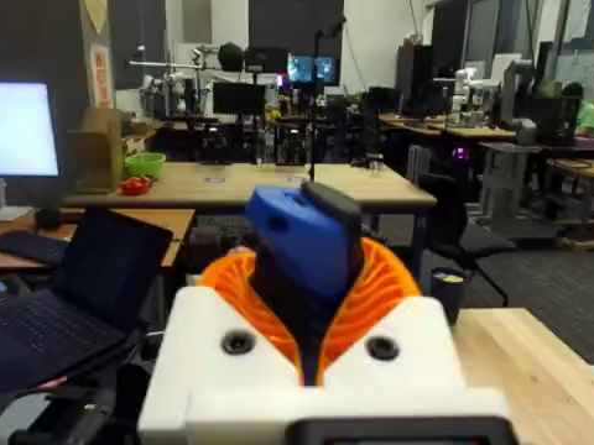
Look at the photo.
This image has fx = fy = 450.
[request] How much further away from here is the spot at (355, 29) than the spot at (390, 173)? Answer in a sentence.
[reply] Depth-wise, the spot at (355, 29) exceeds the spot at (390, 173) by 3.34 m.
[request] Along the viewing direction, how far away is the spot at (394, 22)? Answer in a sentence.
[reply] The spot at (394, 22) has a depth from the camera of 6.28 m.
[request] Give me the direct distance from the spot at (210, 209) to the spot at (355, 29). Answer in a sentence.
[reply] The real-world distance between the spot at (210, 209) and the spot at (355, 29) is approximately 4.97 m.
[request] does the spot at (564, 273) sit closer to the lens than the spot at (389, 61) does
[reply] yes
